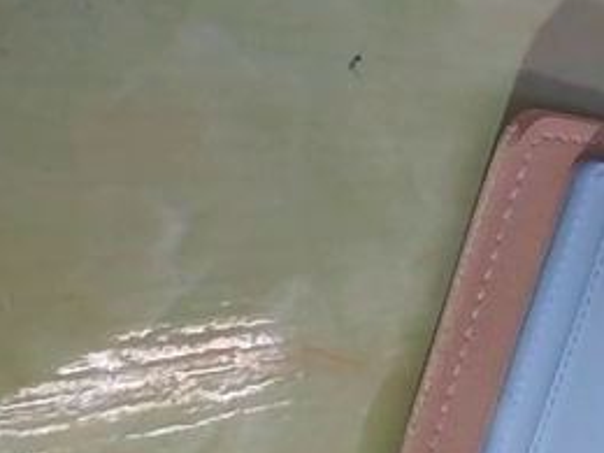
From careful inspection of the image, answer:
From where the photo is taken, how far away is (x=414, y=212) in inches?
4.71

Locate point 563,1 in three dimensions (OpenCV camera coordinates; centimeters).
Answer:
(3.5, -3.0, 11.8)

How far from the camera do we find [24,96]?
8.9cm

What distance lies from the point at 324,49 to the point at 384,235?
0.090 feet

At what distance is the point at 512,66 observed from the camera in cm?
11.8

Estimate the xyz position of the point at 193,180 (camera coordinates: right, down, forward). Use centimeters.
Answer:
(-1.2, -0.5, 10.1)

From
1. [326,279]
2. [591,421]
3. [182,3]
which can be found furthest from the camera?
[591,421]

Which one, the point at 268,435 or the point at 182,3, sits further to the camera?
the point at 268,435

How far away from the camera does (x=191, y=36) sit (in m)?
0.095

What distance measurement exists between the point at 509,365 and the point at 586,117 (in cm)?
3.8

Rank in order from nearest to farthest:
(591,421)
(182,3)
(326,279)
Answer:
(182,3), (326,279), (591,421)

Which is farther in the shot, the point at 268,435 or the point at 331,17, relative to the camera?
the point at 268,435

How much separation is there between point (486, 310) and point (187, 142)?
0.166 feet

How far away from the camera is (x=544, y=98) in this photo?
124mm

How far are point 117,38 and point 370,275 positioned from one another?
4.7cm

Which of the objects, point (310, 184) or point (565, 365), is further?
point (565, 365)

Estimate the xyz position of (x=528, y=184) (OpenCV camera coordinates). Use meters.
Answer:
(0.031, -0.006, 0.120)

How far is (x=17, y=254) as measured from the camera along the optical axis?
0.095 meters

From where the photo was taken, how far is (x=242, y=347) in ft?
0.374

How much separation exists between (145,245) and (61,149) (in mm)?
15

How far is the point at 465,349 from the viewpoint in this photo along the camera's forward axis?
0.416 ft

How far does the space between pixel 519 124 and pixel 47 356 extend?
2.49 inches

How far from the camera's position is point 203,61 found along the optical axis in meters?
0.096
